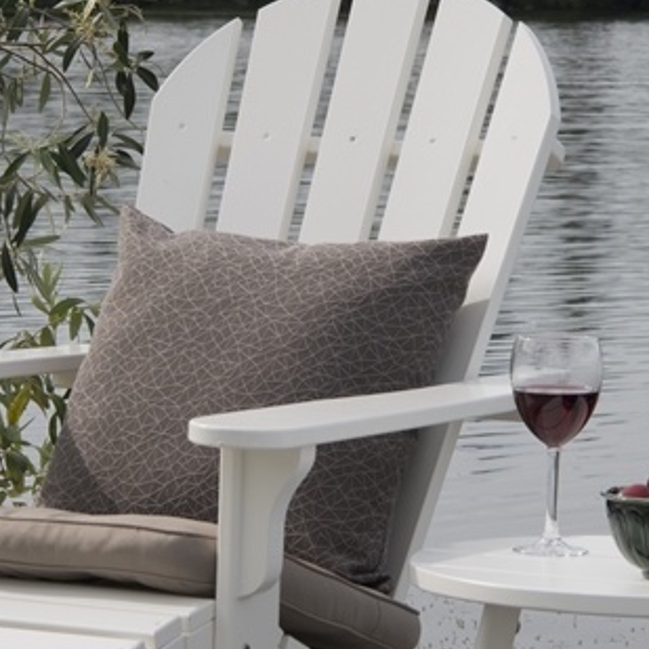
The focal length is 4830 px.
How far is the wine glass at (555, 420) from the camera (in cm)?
526.4
